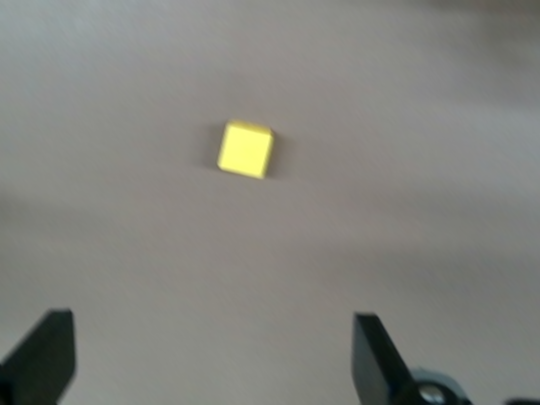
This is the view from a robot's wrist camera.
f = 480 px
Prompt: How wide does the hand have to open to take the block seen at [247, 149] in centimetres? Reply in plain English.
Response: Something like 5.2 cm.

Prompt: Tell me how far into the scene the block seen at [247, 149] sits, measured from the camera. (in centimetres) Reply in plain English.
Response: That's 51.7 cm.

